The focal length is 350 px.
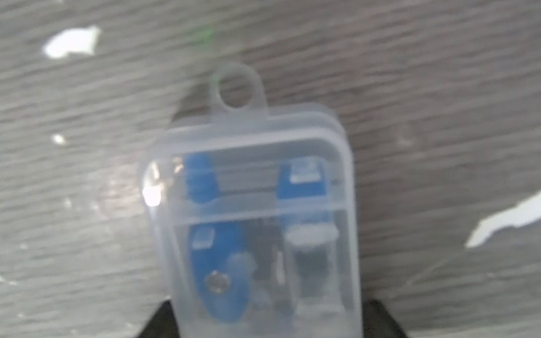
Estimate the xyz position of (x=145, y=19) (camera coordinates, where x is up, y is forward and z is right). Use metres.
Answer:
(0.028, 0.066, -0.025)

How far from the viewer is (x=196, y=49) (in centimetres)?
6.9

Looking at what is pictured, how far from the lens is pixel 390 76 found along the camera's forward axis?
68 millimetres

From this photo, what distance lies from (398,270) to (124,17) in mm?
84

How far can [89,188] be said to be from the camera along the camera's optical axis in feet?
0.283

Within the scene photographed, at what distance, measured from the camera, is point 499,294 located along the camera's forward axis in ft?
0.302

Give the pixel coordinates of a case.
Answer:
[260, 235]

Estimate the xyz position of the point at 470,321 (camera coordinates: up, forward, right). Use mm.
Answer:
(-37, 97, 53)

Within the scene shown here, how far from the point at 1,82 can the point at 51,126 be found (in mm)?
13

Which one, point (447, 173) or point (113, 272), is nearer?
point (447, 173)

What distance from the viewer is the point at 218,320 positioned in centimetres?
8.0

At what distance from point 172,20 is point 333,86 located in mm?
35

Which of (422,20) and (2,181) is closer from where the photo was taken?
(422,20)

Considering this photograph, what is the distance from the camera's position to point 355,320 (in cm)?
8.1

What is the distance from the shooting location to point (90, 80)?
0.073 meters

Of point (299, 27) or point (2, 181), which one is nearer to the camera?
point (299, 27)

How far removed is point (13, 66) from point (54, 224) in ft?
0.126

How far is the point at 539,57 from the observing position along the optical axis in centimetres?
6.4
